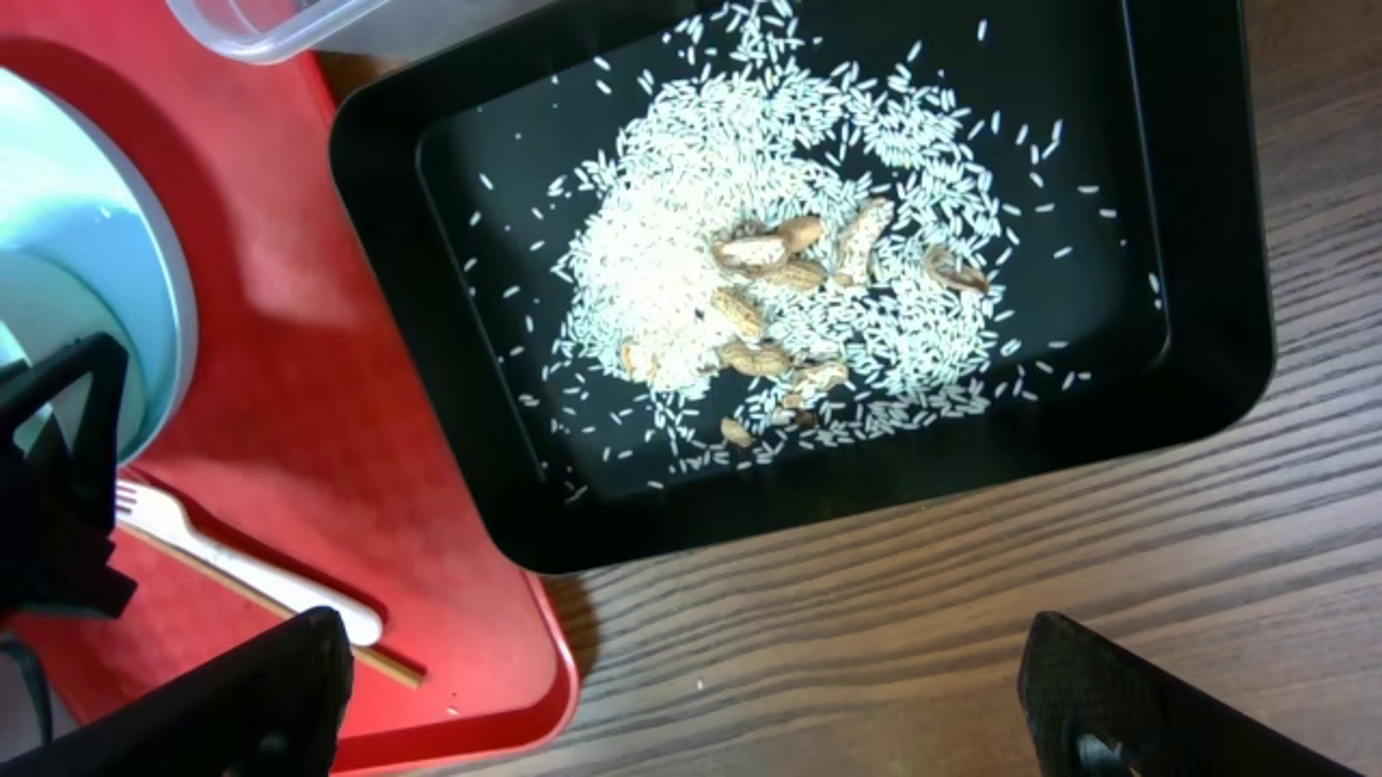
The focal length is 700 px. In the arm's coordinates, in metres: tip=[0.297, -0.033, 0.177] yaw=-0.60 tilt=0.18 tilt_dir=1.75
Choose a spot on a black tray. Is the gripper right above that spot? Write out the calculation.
Black tray: at (1126, 67)
Spot straight below the gripper: (747, 345)
Error right in the picture ~ 0.118 m
Error up in the picture ~ 0.094 m
Picture right, in the arm's axes = (cos(yaw), sin(yaw)) = (cos(-0.60), sin(-0.60)) = (0.825, -0.565)
Picture up, in the arm's axes = (-sin(yaw), cos(yaw)) = (0.565, 0.825)
Move = error right * picture right + error up * picture up = 0.118 * (0.825, -0.565) + 0.094 * (0.565, 0.825) = (0.150, 0.011) m
New position = tip + move = (0.297, -0.033) + (0.150, 0.011) = (0.447, -0.022) m
Length of the move = sqrt(0.150**2 + 0.011**2) = 0.150 m
Lined up (within 0.02 m)? 0.150 >= 0.02, so no
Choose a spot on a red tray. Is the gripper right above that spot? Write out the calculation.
Red tray: at (299, 450)
Spot straight below the gripper: (747, 345)
Error right in the picture ~ -0.203 m
Error up in the picture ~ -0.060 m
Picture right, in the arm's axes = (cos(yaw), sin(yaw)) = (cos(-0.60), sin(-0.60)) = (0.825, -0.565)
Picture up, in the arm's axes = (-sin(yaw), cos(yaw)) = (0.565, 0.825)
Move = error right * picture right + error up * picture up = -0.203 * (0.825, -0.565) + (-0.060) * (0.565, 0.825) = (-0.201, 0.065) m
New position = tip + move = (0.297, -0.033) + (-0.201, 0.065) = (0.096, 0.032) m
Length of the move = sqrt((-0.201)**2 + 0.065**2) = 0.211 m
Lined up (within 0.02 m)? 0.211 >= 0.02, so no
